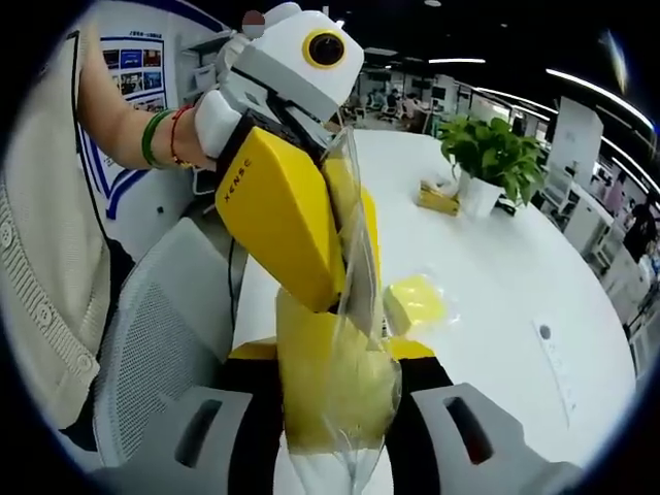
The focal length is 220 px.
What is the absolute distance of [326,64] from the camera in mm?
100

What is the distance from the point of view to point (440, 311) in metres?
0.302

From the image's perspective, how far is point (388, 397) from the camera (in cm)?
5.6

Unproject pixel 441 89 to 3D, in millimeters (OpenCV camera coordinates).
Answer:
(2676, -3767, 3804)

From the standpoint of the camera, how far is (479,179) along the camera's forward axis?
504mm

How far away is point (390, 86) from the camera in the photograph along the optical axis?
4320 mm

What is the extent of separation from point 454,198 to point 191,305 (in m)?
0.680

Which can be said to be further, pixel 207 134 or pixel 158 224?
pixel 158 224

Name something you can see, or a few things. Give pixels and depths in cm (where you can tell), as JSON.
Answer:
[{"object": "white power strip", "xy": [557, 361]}, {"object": "grey mesh chair", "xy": [155, 351]}, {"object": "white table", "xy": [495, 278], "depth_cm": 39.3}, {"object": "yellow silicone block", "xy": [328, 387]}, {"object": "potted plant", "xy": [495, 155], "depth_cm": 41.0}, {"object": "small yellow box", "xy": [438, 196], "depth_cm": 57.0}]

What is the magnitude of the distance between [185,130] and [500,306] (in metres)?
0.568

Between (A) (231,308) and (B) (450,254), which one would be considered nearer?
(A) (231,308)

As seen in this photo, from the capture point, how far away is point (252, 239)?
55mm

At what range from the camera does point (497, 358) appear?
255mm

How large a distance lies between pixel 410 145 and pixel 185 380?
1475mm

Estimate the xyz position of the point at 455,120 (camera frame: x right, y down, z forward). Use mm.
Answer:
(373, -374, 503)

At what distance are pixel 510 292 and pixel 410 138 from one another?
139.7cm

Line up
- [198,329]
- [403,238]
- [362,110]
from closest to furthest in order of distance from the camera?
[198,329]
[403,238]
[362,110]

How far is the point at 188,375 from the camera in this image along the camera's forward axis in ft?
0.664
